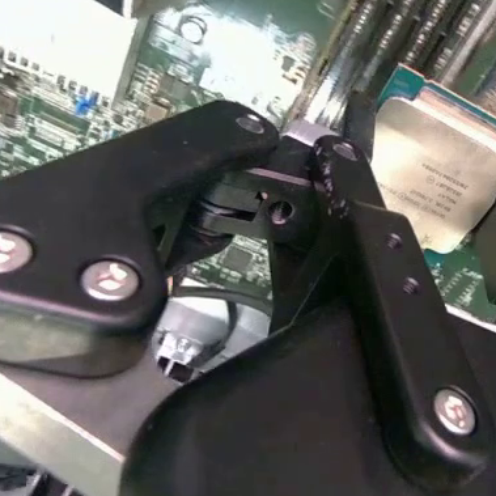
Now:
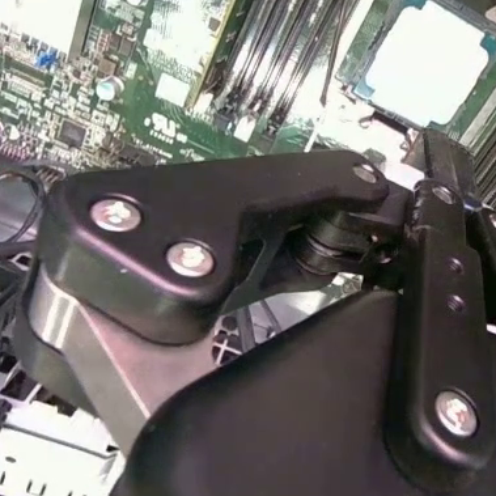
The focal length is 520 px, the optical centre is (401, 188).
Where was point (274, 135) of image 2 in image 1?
hidden
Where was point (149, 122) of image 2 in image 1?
hidden
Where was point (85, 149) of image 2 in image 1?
hidden
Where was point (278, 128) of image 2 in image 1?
hidden
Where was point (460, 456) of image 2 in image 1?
on the gripper
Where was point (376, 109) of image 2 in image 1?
hidden
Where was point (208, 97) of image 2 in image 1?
hidden
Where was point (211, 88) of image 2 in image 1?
hidden
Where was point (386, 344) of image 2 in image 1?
on the gripper
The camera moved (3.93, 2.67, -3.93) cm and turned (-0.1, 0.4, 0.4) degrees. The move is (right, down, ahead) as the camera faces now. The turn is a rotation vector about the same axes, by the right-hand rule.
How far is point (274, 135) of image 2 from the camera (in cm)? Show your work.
Same point in image 1: hidden, so can't triangulate
Depth by eye ~ 24.6 cm
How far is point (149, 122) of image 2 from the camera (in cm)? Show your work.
Same point in image 1: hidden, so can't triangulate
Depth by eye ~ 24.7 cm
